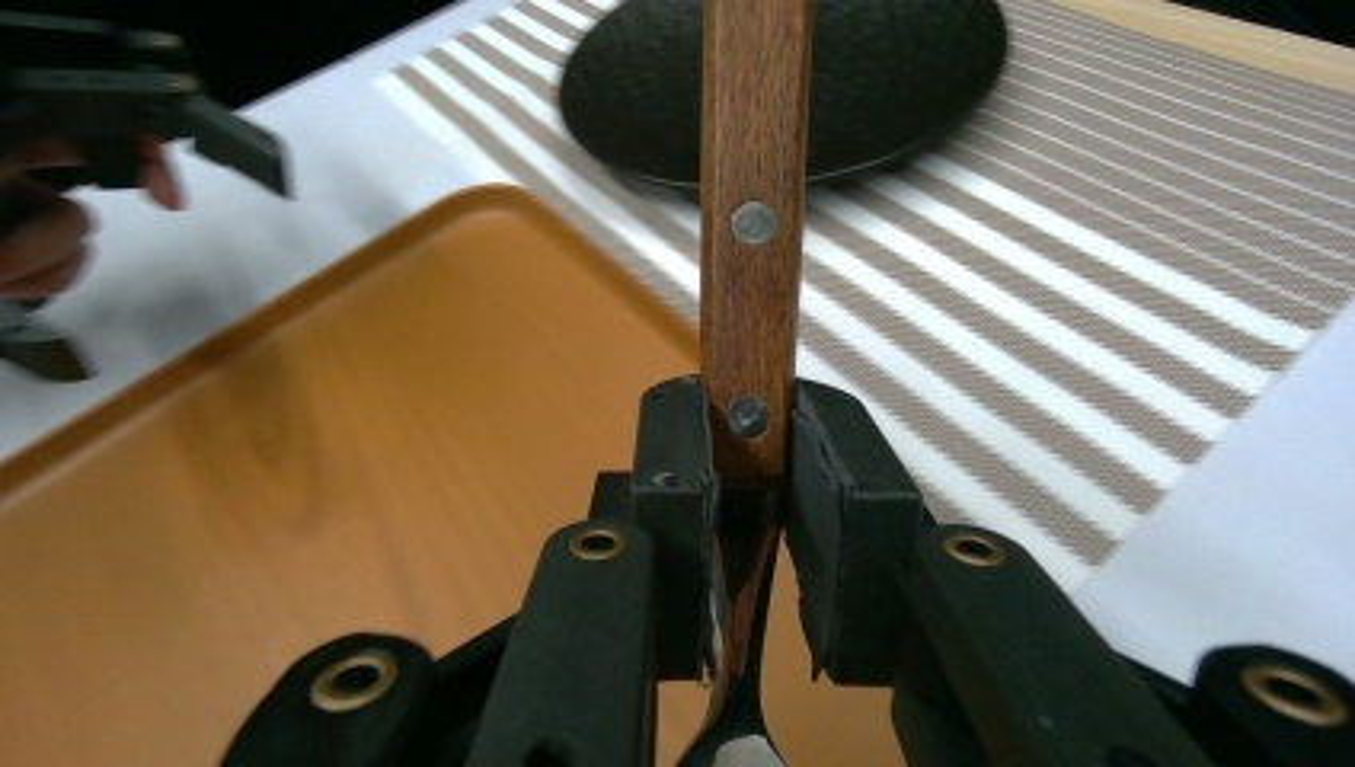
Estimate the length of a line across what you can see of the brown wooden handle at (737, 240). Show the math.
Actual span ≈ 1.2 cm
Edge pixels: (703, 240), (799, 241)
Apparent span = sqrt((799 - 703)^2 + (241 - 240)^2) = 96 px
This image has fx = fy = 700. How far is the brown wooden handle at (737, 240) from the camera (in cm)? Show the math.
Depth = focal length * actual span / apparent span = 700 * 1.2 / 96 = 8.8 cm
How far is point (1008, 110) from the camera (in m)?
0.307
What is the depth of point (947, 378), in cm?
23.2
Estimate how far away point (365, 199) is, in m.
0.355
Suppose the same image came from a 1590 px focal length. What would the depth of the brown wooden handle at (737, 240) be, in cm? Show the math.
Depth = focal length * actual span / apparent span = 1590 * 1.2 / 96 = 19.9 cm
